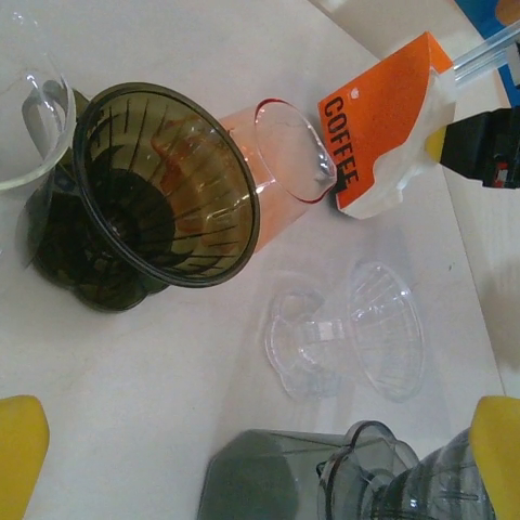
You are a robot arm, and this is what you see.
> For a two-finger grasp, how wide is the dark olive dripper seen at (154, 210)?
115 millimetres
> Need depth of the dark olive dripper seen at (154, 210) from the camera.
262 millimetres.
